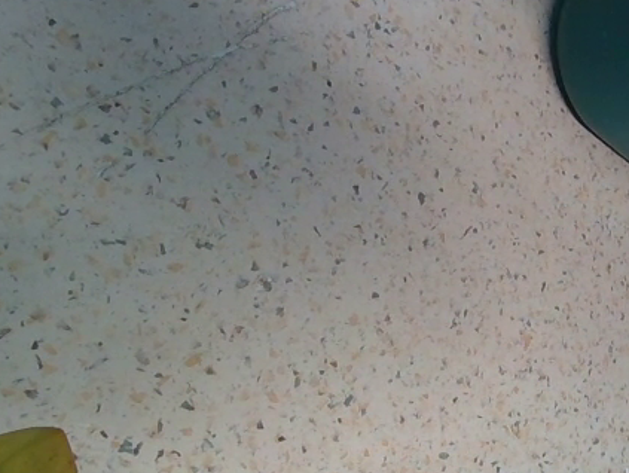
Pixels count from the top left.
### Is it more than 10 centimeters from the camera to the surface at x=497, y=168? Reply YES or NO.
YES.

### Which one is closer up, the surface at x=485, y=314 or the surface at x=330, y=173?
The surface at x=330, y=173.

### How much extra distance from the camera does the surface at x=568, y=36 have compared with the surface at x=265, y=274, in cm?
Around 5.9 centimeters.

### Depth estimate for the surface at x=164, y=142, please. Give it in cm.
Around 16.1 centimeters.

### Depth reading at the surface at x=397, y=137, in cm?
Around 20.1 centimeters.

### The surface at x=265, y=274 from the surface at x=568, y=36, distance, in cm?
Around 16.2 centimeters.

